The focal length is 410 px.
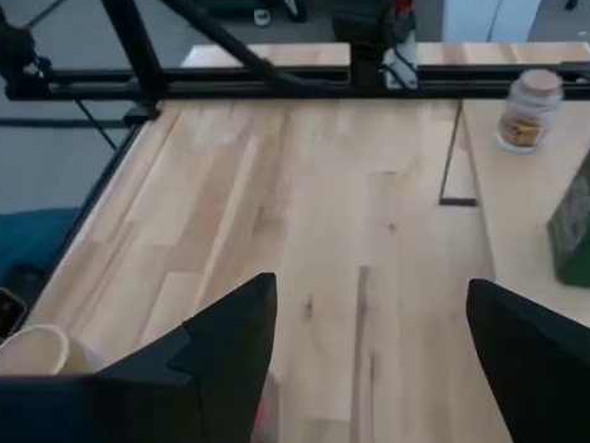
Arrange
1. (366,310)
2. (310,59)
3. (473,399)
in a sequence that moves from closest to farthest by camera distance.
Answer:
(473,399)
(366,310)
(310,59)

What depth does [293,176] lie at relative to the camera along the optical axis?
22.46 inches

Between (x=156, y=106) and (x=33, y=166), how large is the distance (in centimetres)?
143.5

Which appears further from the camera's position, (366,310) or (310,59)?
(310,59)

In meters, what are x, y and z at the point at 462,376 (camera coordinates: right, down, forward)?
(0.157, 0.146, 0.366)

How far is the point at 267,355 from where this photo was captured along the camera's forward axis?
0.10 m

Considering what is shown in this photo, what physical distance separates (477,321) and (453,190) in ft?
1.49

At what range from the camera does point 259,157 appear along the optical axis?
0.60 metres

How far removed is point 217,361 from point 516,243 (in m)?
0.28

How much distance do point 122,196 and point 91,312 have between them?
178 millimetres

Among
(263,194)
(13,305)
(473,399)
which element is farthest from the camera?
(263,194)

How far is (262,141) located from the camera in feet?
2.06

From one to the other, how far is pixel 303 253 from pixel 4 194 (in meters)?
1.75

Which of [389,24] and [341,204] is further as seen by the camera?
[389,24]

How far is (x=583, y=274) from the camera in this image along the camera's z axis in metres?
0.24

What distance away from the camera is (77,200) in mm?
1682

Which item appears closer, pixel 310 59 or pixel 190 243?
pixel 190 243

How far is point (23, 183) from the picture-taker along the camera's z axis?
1797 mm

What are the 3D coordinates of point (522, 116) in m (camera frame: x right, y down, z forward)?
(0.187, -0.087, 0.317)

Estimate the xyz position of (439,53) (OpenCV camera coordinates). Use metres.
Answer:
(0.268, -0.310, 0.727)

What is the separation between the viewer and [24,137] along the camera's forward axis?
201.1 cm

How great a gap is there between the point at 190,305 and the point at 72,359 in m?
0.15

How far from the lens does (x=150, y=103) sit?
2.382ft
